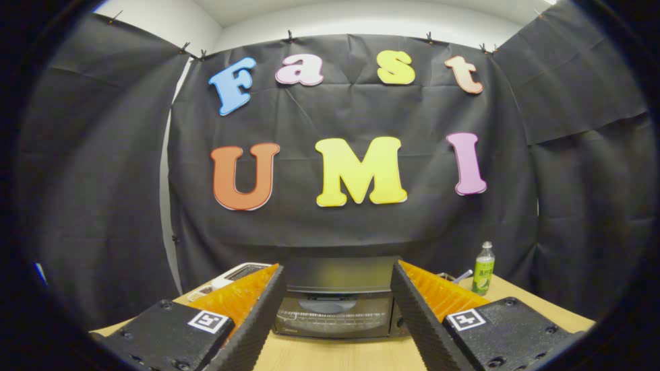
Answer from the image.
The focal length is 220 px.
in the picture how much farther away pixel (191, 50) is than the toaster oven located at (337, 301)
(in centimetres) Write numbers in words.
Fifty-seven centimetres.

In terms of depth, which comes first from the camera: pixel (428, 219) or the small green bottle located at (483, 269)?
The small green bottle located at (483, 269).

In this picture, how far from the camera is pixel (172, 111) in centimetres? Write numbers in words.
Ninety-one centimetres.

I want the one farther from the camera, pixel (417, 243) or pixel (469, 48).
Pixel (469, 48).

